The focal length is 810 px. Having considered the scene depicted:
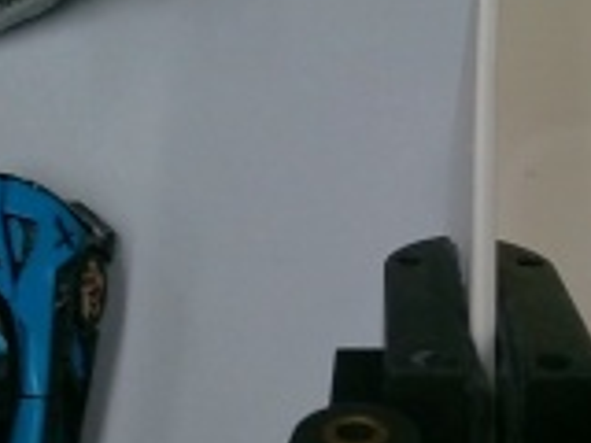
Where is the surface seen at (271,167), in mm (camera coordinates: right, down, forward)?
(-7, -16, 248)

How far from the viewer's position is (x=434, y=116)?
0.812ft

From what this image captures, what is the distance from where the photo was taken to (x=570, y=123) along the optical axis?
0.768 ft

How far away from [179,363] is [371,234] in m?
0.07

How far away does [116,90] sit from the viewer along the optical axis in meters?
0.26

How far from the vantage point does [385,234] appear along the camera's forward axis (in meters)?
0.24

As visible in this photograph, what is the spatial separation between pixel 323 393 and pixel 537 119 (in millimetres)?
102

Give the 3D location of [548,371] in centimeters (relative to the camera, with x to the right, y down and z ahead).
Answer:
(2.4, 1.4, 7.3)

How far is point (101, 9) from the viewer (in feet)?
0.89

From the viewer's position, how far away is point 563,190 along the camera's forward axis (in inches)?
9.05

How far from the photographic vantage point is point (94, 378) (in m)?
0.23

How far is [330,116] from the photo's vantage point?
0.25m

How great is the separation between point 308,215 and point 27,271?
79mm

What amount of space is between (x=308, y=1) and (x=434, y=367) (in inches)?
8.15

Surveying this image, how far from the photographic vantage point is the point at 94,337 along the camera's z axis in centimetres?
23.3

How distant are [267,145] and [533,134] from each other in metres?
0.08

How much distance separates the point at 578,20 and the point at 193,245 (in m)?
0.13

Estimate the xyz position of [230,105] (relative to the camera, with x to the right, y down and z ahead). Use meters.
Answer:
(-0.019, -0.036, 0.256)
